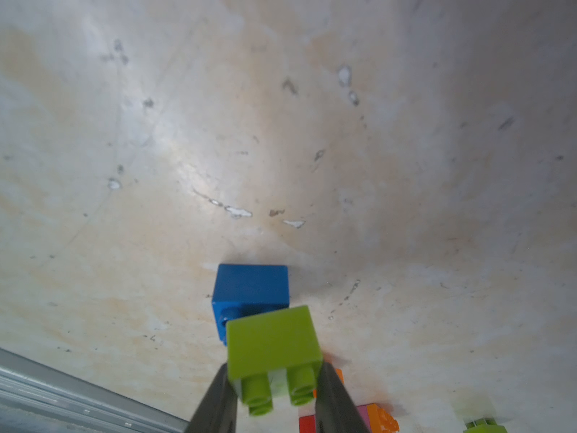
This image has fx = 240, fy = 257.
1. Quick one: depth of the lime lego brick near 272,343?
7.9 centimeters
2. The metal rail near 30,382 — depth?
17.3 centimeters
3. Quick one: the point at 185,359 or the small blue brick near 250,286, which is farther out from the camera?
the point at 185,359
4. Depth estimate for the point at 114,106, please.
6.8 centimeters
